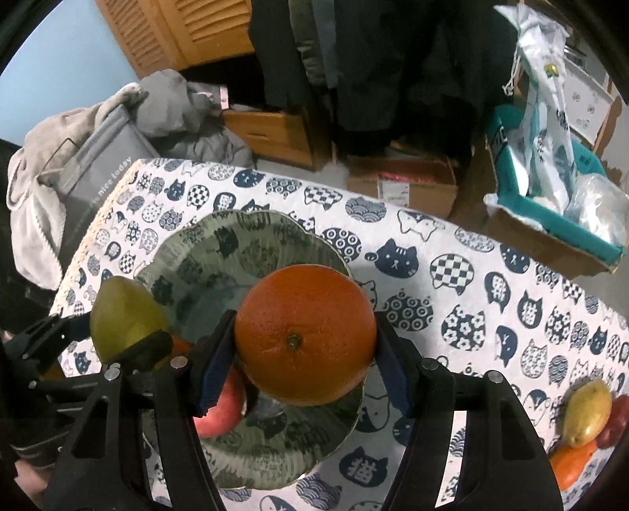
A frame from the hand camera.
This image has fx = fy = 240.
Measured in 3D, the distance from the spot at (294, 136) to the spot at (274, 410) is 67 centimetres.
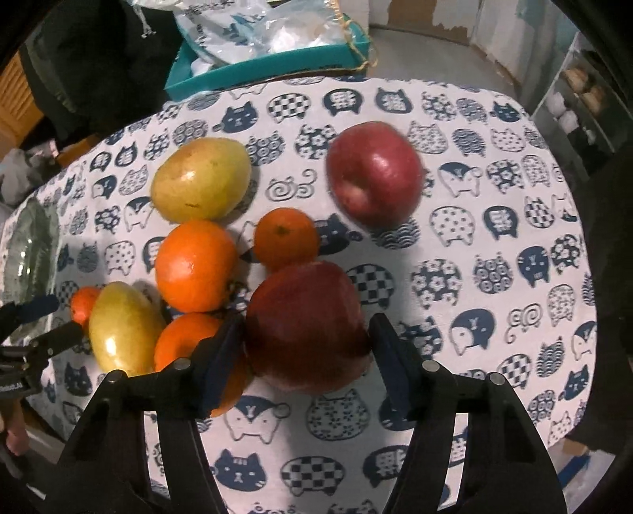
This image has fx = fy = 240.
Measured in 3D, the distance from the spot at (255, 115) to the spot at (275, 295) is 19 centimetres.
